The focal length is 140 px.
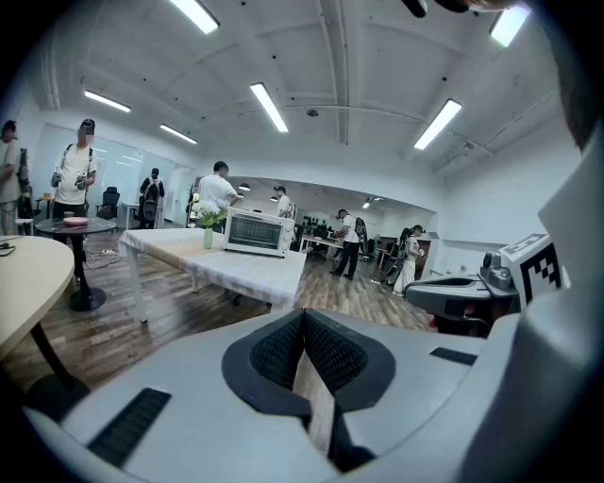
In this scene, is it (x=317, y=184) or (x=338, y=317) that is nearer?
(x=338, y=317)

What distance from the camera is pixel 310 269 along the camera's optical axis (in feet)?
12.736

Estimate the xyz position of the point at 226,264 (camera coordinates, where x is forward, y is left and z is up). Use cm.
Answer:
(65.8, 37.6, -11.8)

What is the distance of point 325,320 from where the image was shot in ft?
0.286

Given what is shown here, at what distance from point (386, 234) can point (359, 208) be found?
5.239ft

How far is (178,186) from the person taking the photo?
4849 millimetres

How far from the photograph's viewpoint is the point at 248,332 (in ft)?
0.233

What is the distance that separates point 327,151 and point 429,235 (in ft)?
13.908

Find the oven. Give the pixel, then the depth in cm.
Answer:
[257, 232], 97.8 cm

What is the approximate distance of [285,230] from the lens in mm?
1034

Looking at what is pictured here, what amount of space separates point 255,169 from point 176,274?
4.090 meters

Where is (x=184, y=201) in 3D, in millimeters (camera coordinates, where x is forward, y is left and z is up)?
(5001, 5076, 1708)

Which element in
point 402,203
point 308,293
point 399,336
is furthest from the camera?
point 402,203

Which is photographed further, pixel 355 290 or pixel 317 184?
pixel 317 184

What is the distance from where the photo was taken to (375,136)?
10.514 feet

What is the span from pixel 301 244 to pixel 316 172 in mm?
2302

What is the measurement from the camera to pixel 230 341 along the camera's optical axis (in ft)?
0.199

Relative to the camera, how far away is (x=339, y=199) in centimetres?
531.3
